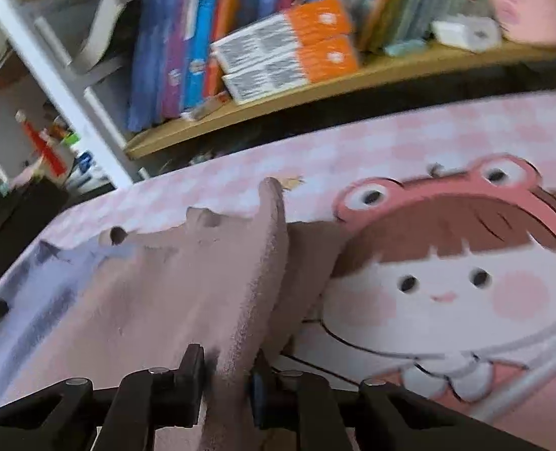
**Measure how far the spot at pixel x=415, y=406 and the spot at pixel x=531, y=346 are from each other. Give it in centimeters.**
It's about 9.0 centimeters.

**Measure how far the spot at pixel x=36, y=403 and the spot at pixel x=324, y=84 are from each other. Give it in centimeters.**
It's about 36.8 centimeters.

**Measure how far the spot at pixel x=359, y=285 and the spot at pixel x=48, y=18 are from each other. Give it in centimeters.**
It's about 54.9 centimeters.

